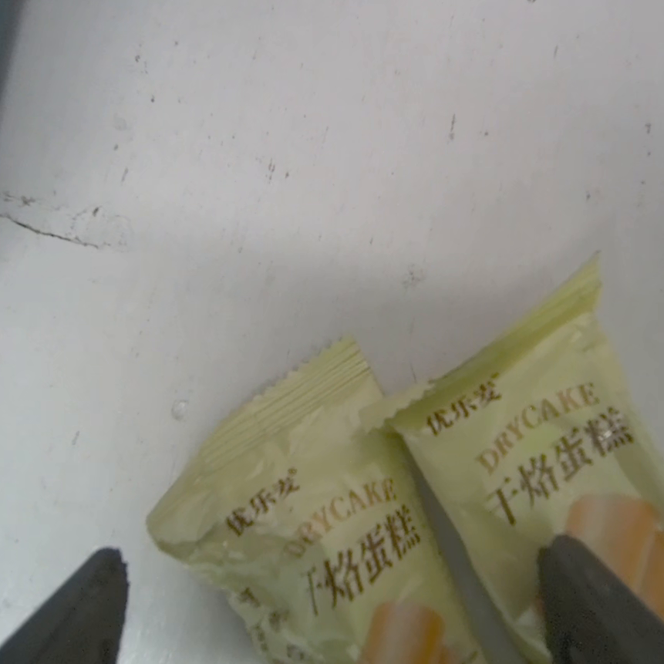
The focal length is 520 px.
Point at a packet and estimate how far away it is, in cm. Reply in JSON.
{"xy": [291, 514], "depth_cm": 9.5}
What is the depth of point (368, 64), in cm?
13.8
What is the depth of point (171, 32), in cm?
13.9
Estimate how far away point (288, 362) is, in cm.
12.4
